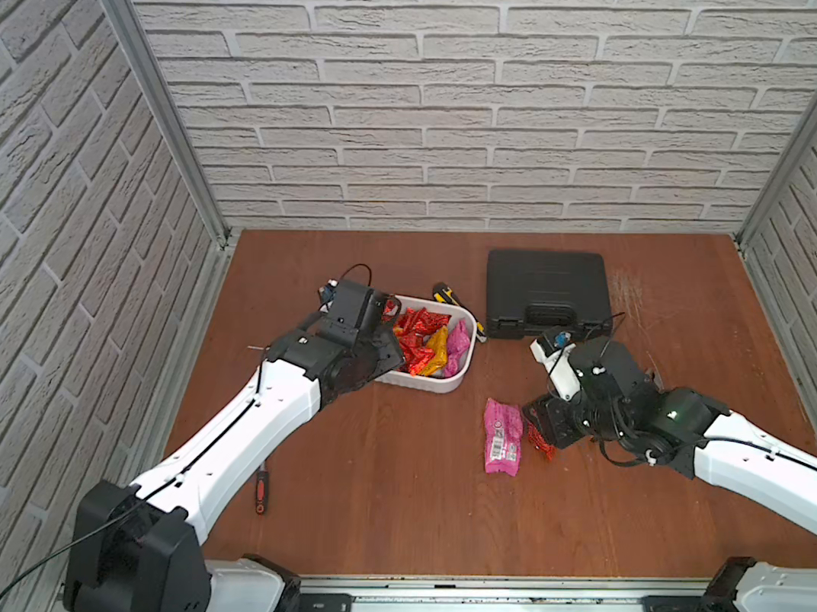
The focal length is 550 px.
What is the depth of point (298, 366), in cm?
56.4
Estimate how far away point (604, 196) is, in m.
1.202
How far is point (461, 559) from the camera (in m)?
0.818
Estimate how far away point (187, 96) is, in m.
1.017
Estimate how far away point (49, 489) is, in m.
0.756
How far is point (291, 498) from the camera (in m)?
0.873
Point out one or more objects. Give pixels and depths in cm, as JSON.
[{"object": "black plastic tool case", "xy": [530, 292], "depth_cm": 107.6}]
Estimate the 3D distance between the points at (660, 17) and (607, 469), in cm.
74.2
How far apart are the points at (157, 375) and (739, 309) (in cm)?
114.0
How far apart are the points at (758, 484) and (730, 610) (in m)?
0.250
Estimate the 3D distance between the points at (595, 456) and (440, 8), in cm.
77.3
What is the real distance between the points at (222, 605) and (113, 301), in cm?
55.6
